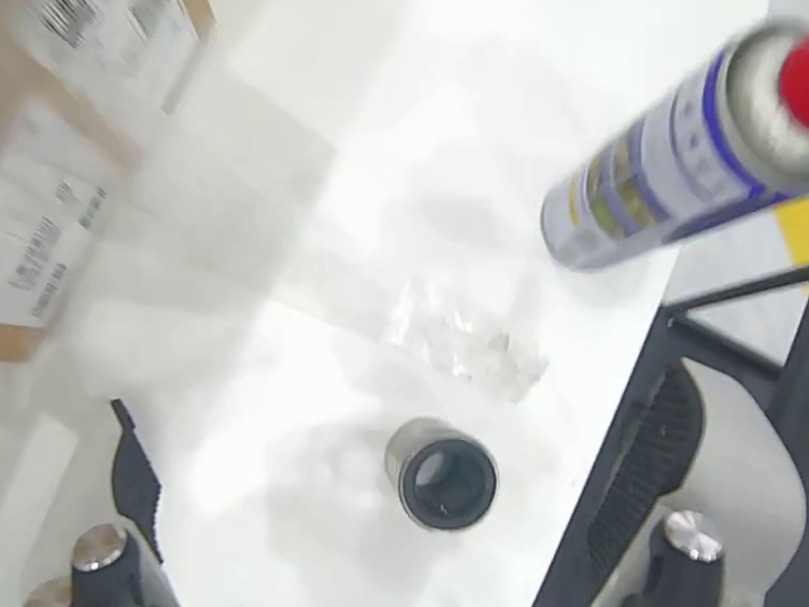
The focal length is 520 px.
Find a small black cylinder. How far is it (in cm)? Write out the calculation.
Position in the image: (442, 475)
Edge pixels: (415, 522), (460, 431)
Span in the image = sqrt((460 - 415)^2 + (522 - 431)^2) = 102 px
Actual span: about 4.9 cm
Depth = focal length * actual span / span in the image = 520 * 4.9 / 102 = 25.0 cm
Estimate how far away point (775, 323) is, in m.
0.978
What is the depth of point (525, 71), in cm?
32.0
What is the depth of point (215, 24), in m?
0.304
